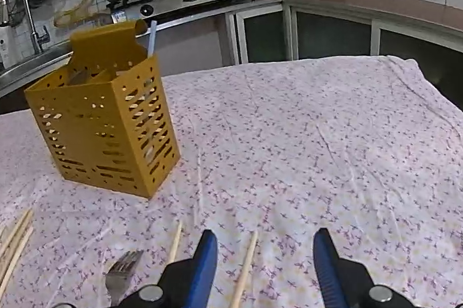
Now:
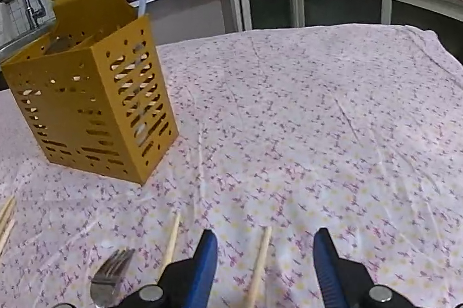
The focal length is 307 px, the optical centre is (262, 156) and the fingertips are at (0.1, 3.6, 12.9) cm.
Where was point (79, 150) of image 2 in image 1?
[94, 168]
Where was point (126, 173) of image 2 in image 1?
[136, 188]
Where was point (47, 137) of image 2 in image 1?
[64, 156]
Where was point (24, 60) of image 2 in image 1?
[45, 88]
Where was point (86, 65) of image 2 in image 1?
[106, 97]
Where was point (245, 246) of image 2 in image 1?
[236, 246]
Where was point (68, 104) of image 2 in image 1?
[86, 128]
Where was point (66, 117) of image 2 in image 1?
[84, 139]
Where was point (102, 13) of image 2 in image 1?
[114, 50]
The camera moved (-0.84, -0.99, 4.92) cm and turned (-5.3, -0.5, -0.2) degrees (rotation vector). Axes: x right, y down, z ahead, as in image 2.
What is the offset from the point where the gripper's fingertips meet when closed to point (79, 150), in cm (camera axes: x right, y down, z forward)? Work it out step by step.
Match in image 1: (94, 168)
Lens distortion: too large to triangulate
Depth ≈ 25.8 cm
Right of the camera ≈ -17.7 cm
Down from the camera ≈ -0.6 cm
From the fingertips = (right, down, depth) - fingertips = (-17.7, -0.6, 25.8) - (0.1, 3.6, 12.9) = (-17.8, -4.2, 12.9) cm
Between the fingers? no
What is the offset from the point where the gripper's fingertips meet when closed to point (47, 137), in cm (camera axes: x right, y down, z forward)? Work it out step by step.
Match in image 1: (64, 156)
Lens distortion: too large to triangulate
Depth ≈ 26.4 cm
Right of the camera ≈ -22.6 cm
Down from the camera ≈ -2.0 cm
From the fingertips = (right, down, depth) - fingertips = (-22.6, -2.0, 26.4) - (0.1, 3.6, 12.9) = (-22.7, -5.6, 13.5) cm
Between the fingers? no
